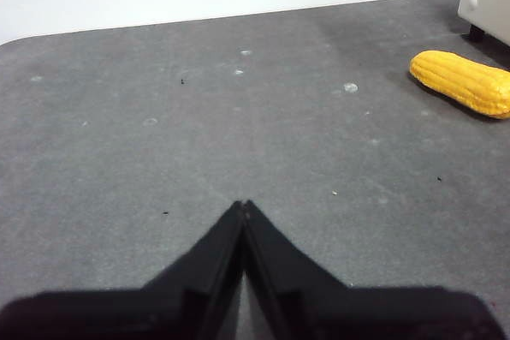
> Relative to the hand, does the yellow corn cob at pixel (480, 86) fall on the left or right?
Right
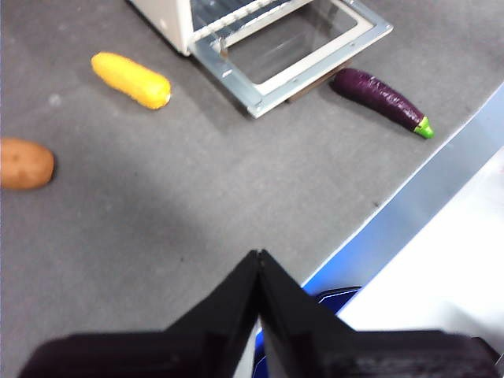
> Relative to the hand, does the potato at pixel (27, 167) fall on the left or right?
Left
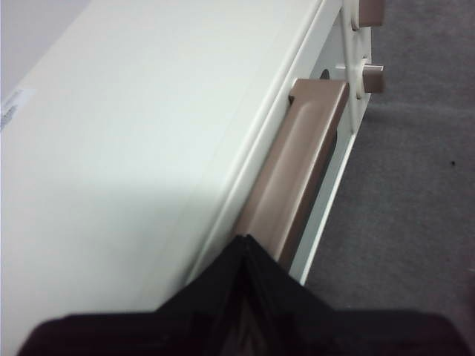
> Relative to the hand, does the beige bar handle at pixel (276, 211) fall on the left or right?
Right
